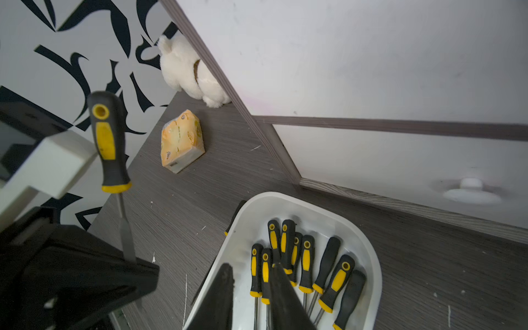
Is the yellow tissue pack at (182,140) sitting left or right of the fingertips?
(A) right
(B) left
(B)

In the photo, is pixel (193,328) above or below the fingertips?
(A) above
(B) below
(B)

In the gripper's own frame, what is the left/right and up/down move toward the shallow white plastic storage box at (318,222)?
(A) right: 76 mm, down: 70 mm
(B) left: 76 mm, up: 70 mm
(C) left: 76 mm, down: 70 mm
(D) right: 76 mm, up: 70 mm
(A)

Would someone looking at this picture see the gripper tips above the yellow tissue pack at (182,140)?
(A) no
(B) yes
(A)

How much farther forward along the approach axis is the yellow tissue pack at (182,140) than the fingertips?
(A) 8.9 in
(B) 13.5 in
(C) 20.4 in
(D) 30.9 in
(B)

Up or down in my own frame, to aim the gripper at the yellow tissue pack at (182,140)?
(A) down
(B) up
(A)

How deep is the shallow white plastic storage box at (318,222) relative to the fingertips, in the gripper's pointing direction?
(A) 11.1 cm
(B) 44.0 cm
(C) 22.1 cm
(A)

